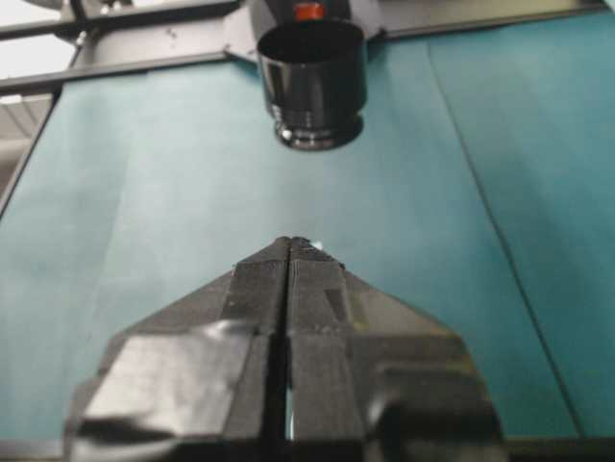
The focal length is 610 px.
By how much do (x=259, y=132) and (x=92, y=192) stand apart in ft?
0.612

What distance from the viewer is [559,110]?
631 millimetres

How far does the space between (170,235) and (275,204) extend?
0.100 m

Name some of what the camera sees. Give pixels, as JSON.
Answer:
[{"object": "holder", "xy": [310, 82]}]

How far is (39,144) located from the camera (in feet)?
2.273

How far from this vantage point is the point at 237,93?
728 mm

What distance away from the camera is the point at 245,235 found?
1.762 feet

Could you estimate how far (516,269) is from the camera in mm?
473

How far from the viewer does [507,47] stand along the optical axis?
74.4 centimetres

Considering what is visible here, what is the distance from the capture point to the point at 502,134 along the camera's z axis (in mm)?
609

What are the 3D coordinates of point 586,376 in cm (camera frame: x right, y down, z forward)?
(17.7, 7.8, 39.7)

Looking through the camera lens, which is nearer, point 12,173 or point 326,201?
point 326,201

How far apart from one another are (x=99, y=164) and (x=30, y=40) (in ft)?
1.427

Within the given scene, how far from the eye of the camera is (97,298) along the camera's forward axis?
1.636 ft

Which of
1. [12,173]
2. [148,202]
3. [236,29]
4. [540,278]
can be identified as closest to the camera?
[540,278]

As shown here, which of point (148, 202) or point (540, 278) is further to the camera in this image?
point (148, 202)

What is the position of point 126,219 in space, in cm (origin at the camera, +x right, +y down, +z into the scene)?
(-18.4, -3.7, 57.2)

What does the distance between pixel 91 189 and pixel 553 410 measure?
0.480 metres
